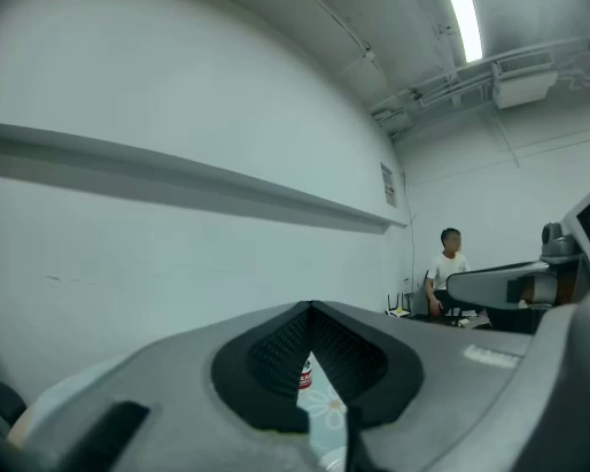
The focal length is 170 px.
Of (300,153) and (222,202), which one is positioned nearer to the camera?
(222,202)

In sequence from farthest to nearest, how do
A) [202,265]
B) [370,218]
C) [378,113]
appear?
[378,113], [370,218], [202,265]

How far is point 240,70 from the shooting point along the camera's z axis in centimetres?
74.6

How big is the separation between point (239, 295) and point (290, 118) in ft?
3.597

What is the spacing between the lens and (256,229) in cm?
94.5

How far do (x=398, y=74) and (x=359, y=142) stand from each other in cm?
117.0

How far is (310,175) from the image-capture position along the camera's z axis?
3.402 ft

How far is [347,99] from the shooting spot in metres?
1.570

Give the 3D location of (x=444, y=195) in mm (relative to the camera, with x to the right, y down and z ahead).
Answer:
(2117, -530, 1924)

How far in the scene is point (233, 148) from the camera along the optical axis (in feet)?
2.364

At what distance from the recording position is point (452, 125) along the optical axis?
1696 millimetres

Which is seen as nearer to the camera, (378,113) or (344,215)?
(344,215)

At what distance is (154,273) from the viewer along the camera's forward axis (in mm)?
612

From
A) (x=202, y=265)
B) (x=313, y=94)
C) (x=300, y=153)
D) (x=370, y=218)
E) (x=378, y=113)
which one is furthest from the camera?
(x=378, y=113)

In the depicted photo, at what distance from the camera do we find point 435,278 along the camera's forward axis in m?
1.694

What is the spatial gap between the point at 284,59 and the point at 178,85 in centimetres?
96.7

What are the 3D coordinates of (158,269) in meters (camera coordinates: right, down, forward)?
(-0.568, 0.149, 0.626)

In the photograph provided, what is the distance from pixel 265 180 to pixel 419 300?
264.0 cm

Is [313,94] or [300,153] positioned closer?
[300,153]

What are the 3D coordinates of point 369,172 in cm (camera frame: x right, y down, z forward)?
(76.0, -64.3, 161.2)

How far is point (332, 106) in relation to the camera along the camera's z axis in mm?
1328

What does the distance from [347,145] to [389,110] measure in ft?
4.399

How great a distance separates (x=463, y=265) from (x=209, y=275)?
2452mm
